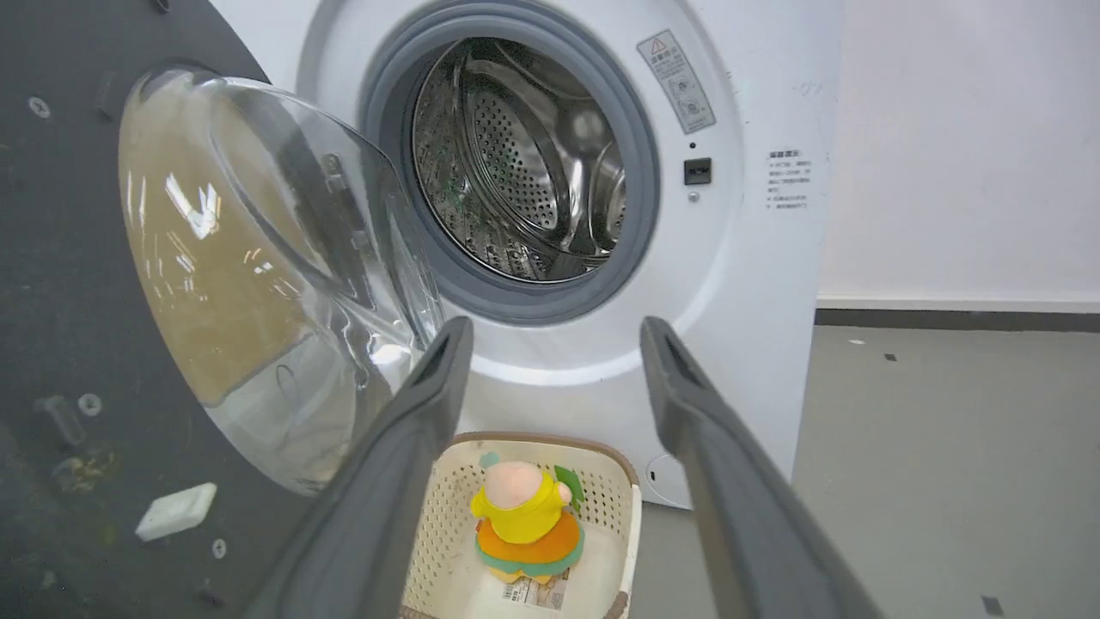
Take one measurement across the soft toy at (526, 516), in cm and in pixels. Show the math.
Real span ≈ 14.7 cm
Opposite edges: (525, 576), (528, 462)
Span in the image = sqrt((528 - 525)^2 + (576 - 462)^2) = 114 px
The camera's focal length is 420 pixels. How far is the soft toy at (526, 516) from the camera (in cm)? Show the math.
Distance = focal length * real span / span in the image = 420 * 14.7 / 114 = 54.2 cm
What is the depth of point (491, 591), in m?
0.554
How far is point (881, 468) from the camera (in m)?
0.601
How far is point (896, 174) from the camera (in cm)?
71.3
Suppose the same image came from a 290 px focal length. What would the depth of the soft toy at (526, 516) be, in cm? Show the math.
Distance = focal length * real span / span in the image = 290 * 14.7 / 114 = 37.4 cm
